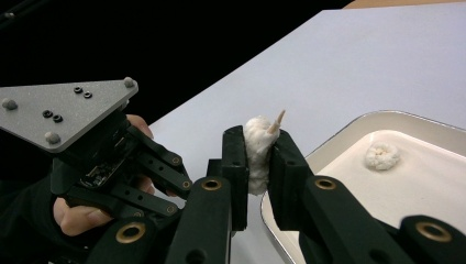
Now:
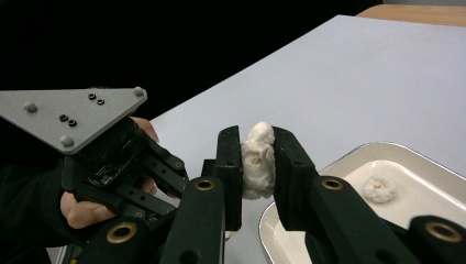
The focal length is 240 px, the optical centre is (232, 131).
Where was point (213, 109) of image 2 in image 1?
[208, 107]
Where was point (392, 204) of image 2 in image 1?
[396, 169]
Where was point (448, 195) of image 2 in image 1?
[453, 153]
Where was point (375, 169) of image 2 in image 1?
[375, 140]
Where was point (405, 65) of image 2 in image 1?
[393, 43]
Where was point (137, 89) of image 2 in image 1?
moved
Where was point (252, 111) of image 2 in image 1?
[246, 104]
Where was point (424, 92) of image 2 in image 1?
[416, 64]
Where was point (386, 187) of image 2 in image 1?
[388, 152]
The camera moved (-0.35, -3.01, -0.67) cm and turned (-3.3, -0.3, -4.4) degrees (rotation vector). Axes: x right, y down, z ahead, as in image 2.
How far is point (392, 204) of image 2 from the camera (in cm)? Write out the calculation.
Match in image 1: (396, 169)
Lens distortion: small
With the camera's turn undone = (396, 169) rotated by (3.3, 0.3, 4.4) degrees = (394, 167)
Parallax in y = 167 − 204 = -37 px
Pixels from centre = 167 − 131 = 36 px
Depth = (focal length × move down − pixels from centre × move ahead) / parallax = (240 × (-3.01) − 36 × (-0.67)) / (-37) = (-722.4 − (-24.12)) / (-37) = -698.28 / (-37) = 18.9 cm
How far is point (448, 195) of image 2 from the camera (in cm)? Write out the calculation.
Match in image 1: (453, 153)
Lens distortion: small
With the camera's turn undone = (453, 153) rotated by (3.3, 0.3, 4.4) degrees = (452, 156)
Parallax in y = 156 − 195 = -39 px
Pixels from centre = 156 − 131 = 25 px
Depth = (focal length × move down − pixels from centre × move ahead) / parallax = (240 × (-3.01) − 25 × (-0.67)) / (-39) = (-722.4 − (-16.75)) / (-39) = -705.65 / (-39) = 18.1 cm
